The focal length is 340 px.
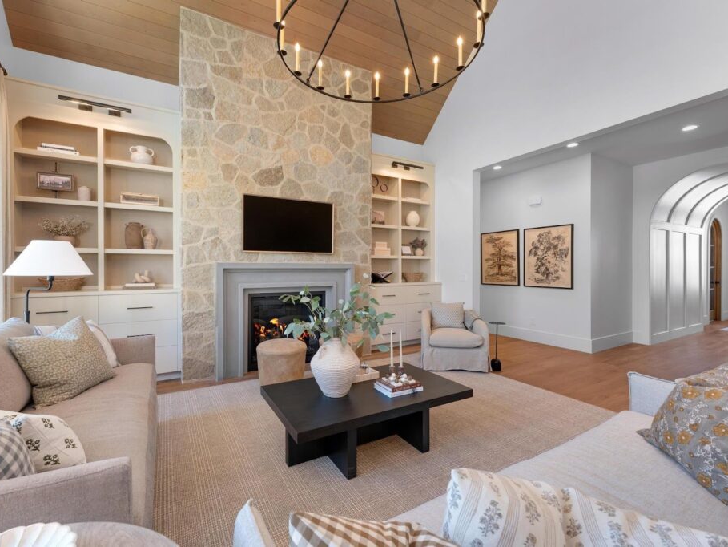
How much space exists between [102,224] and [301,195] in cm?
207

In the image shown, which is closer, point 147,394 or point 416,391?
point 147,394

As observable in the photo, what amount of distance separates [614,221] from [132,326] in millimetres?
6374

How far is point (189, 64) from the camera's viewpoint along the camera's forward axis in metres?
3.42

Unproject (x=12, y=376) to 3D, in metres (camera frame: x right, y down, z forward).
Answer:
(-1.64, 0.48, 1.51)

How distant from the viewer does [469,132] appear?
4.92 meters

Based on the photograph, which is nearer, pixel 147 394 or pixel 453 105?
pixel 147 394

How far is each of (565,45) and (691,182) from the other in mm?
3244

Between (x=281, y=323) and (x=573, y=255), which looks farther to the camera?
(x=573, y=255)

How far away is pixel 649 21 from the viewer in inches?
123

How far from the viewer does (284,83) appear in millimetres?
3962

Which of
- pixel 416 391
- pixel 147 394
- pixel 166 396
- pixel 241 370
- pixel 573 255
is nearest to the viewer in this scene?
pixel 147 394

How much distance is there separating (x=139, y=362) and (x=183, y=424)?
56 centimetres

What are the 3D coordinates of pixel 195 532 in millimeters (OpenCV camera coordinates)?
(-750, 1150, 1473)

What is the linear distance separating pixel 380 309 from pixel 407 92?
2938mm

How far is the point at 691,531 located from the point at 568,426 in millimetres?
2172

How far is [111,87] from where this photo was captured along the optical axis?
11.7ft

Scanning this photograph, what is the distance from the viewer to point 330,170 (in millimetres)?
4278

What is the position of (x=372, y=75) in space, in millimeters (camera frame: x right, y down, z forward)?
(111, -2744, 4716)

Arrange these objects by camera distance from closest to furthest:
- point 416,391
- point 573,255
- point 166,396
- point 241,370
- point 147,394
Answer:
point 147,394, point 416,391, point 166,396, point 241,370, point 573,255

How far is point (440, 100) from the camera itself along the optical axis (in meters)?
5.29

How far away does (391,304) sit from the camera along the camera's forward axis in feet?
15.6

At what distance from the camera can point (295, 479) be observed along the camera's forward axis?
1.87 metres
